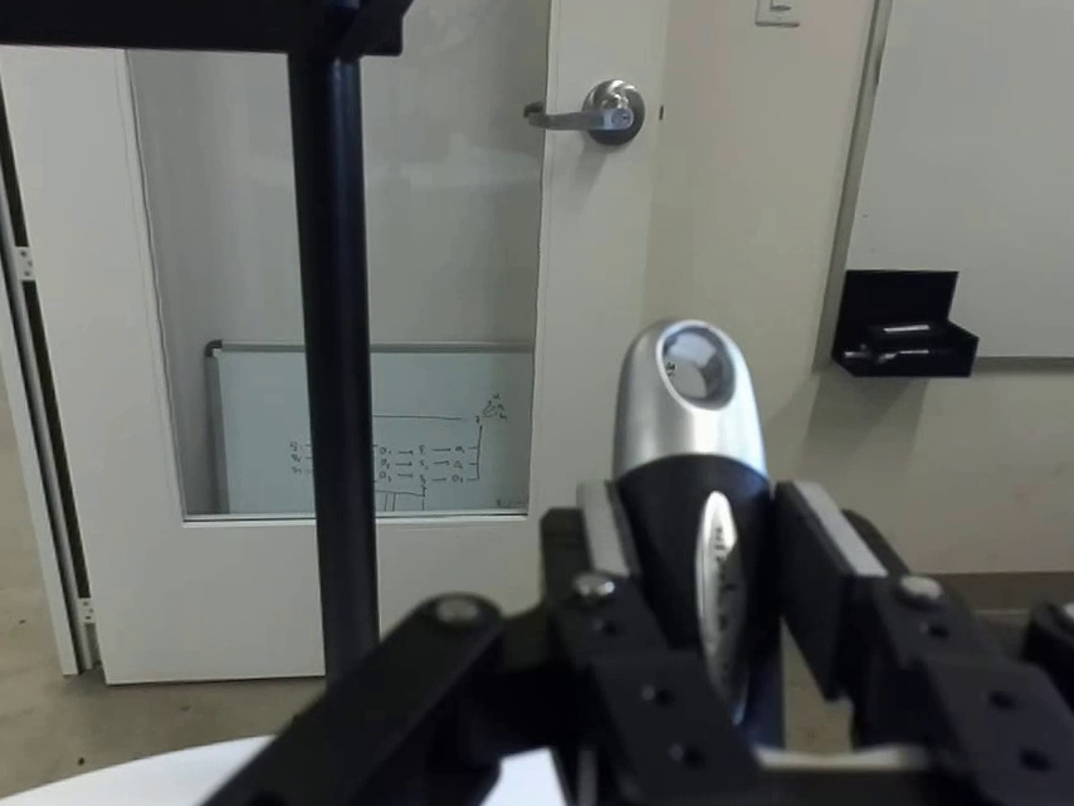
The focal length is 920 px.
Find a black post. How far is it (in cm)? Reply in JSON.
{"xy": [327, 110], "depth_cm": 35.4}
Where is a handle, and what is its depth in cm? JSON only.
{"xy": [606, 116], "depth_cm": 135.5}
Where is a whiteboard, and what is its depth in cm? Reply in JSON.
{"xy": [450, 390], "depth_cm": 171.5}
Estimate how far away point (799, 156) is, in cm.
158.2
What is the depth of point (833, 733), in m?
1.774
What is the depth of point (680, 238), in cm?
162.3
